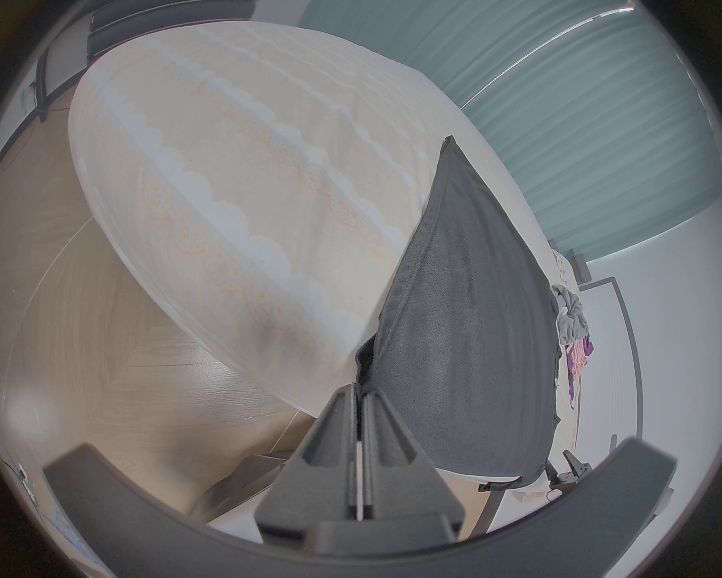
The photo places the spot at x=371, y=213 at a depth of 14 cm.
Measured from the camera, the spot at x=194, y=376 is 34 cm away.
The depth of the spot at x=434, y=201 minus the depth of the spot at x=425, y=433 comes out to 7 cm.
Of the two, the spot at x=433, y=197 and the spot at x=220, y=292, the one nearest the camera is the spot at x=220, y=292.
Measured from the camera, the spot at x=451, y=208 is 20 cm away.
